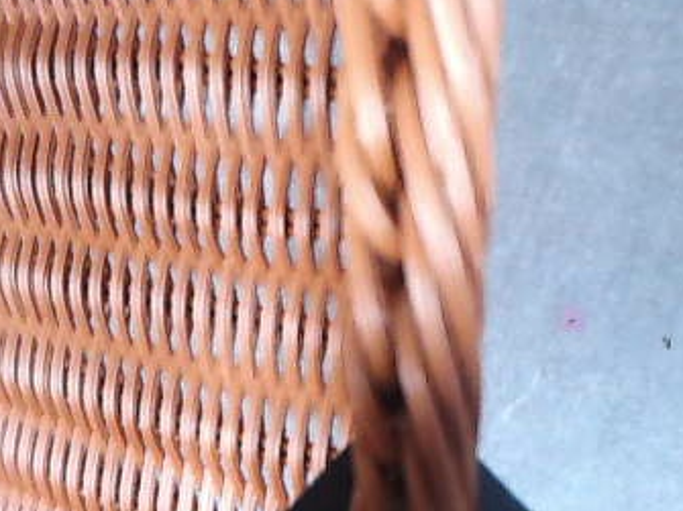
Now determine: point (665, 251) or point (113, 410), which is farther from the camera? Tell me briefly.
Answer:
Measured from the camera, the farther of point (665, 251) and point (113, 410) is point (665, 251).
